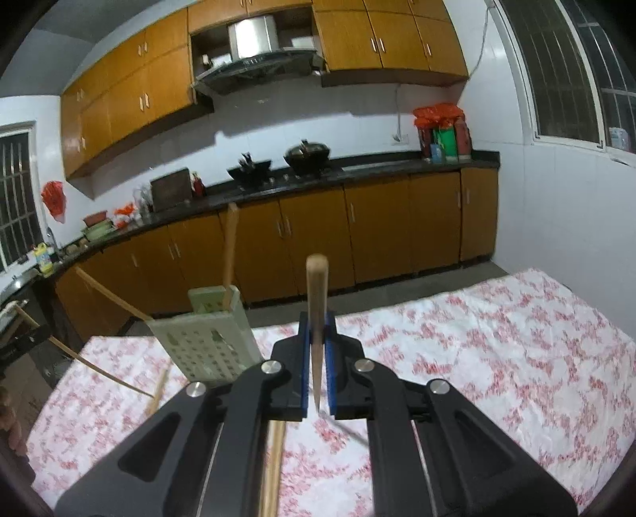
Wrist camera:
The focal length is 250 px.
Depth to the spot at pixel (373, 102), please. (Unit: cm)
=> approx. 161cm
What's the distance between the spot at pixel (483, 126) and the spot at pixel (190, 217), in cm?
=> approx. 214cm
Need depth of the spot at pixel (190, 217) from the camera. (Unit: cm)
=> approx. 134cm
What's the as-the-crow-flies distance from the spot at pixel (247, 113) to the spot at pixel (468, 138), in cm?
=> approx. 175cm
